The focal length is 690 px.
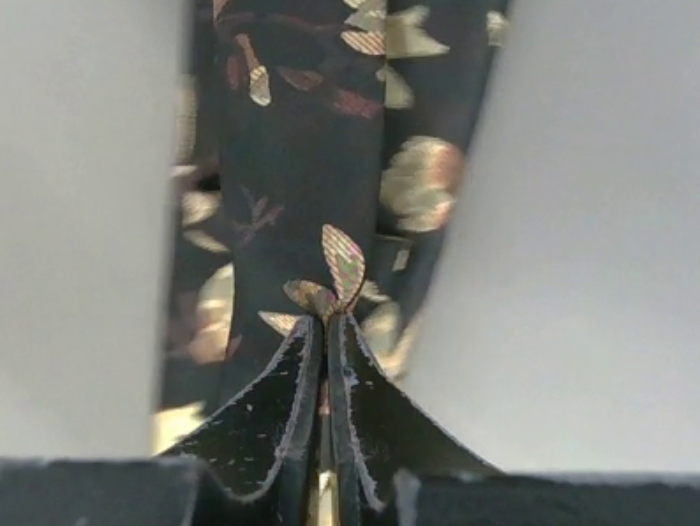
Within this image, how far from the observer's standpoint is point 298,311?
16.0cm

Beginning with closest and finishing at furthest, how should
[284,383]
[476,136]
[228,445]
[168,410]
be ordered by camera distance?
[228,445], [284,383], [476,136], [168,410]

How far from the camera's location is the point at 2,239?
181 millimetres

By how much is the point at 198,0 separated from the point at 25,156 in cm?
6.1

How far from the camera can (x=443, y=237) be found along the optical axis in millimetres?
157

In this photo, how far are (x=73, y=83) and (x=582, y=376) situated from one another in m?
0.138

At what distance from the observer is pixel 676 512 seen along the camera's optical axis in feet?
0.110

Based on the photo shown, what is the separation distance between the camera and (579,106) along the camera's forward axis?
0.463ft

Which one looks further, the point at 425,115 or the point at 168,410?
the point at 168,410

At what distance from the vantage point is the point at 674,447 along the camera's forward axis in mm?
162

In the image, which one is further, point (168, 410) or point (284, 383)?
point (168, 410)

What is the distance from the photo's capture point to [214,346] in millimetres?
177

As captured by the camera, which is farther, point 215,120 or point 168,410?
point 168,410

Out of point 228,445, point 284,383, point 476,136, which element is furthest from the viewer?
point 476,136

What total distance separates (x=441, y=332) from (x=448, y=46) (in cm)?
6.5

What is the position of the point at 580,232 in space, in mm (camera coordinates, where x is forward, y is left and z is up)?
(150, -50, 7)

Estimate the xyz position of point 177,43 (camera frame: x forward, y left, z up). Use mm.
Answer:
(154, 39, 50)

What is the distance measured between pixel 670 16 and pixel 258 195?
93mm

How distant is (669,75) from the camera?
13.6 centimetres

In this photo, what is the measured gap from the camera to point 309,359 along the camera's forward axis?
0.115 meters

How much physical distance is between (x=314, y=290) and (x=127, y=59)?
2.71 inches

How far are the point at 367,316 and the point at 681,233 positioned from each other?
0.233ft

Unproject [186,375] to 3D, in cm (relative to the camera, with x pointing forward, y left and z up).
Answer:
(18.1, 4.3, -2.9)
